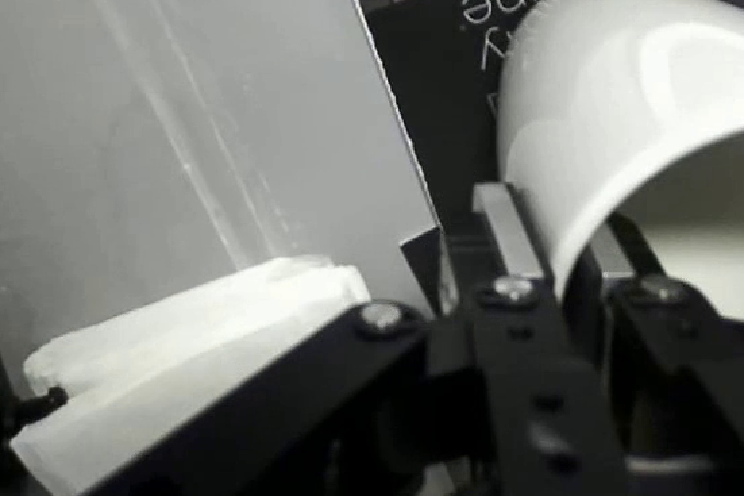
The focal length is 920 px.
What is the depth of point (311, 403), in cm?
10.5
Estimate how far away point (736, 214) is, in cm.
20.7
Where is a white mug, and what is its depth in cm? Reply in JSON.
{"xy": [650, 69], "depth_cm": 16.5}
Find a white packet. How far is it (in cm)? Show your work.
Location: (203, 360)
Endpoints: (14, 452), (300, 258)
Size in the image = √((300 − 14)² + (452 − 258)²) = 346 px
Actual size ≈ 8.7 cm
Distance from the camera = focal length × actual size / size in the image = 920 × 8.7 / 346 = 23.1 cm
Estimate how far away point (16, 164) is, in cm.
24.3
